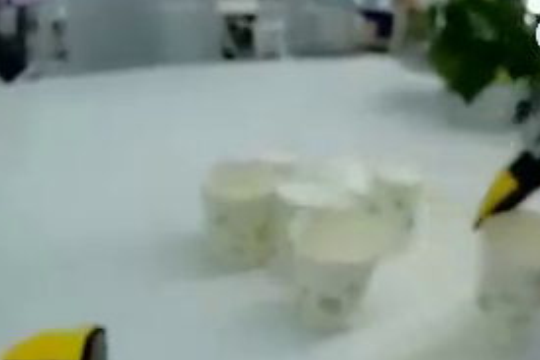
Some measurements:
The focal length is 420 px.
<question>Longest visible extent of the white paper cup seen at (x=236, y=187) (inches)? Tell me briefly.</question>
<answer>3.9 in, roughly.</answer>
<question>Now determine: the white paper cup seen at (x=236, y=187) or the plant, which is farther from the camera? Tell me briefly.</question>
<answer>The plant is further away.</answer>
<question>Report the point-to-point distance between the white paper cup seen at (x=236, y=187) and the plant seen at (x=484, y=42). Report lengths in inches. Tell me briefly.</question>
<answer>22.4 in</answer>
